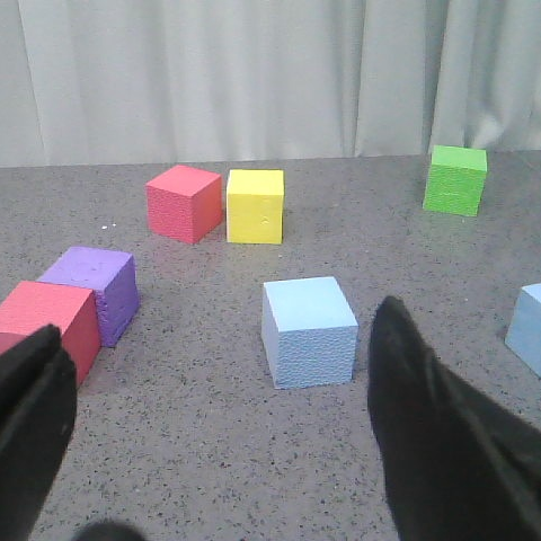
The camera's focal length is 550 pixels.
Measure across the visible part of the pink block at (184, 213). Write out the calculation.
Physical size: about 8.8 cm
Edge pixels: (183, 166), (185, 241)
Apparent size = sqrt((185 - 183)^2 + (241 - 166)^2) = 75 px
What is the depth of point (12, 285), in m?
0.543
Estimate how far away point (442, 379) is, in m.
0.088
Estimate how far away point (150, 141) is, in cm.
78.4
